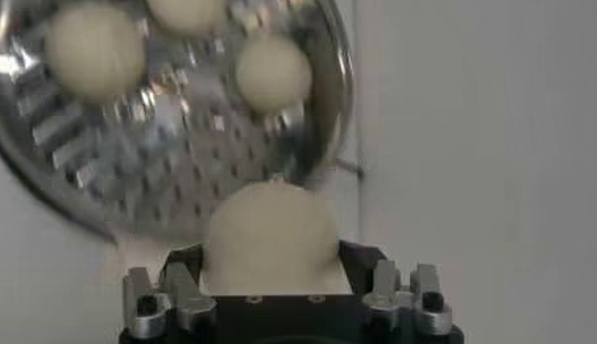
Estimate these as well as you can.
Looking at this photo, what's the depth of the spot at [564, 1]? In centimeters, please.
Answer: approximately 45.7 cm
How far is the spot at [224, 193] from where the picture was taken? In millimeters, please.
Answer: approximately 387 mm
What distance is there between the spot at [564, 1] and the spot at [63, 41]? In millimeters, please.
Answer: approximately 473 mm
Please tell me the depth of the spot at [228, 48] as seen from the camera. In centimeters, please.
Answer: approximately 41.0 cm
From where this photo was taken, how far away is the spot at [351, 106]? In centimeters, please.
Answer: approximately 39.0 cm
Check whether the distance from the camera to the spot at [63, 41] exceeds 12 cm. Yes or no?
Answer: yes
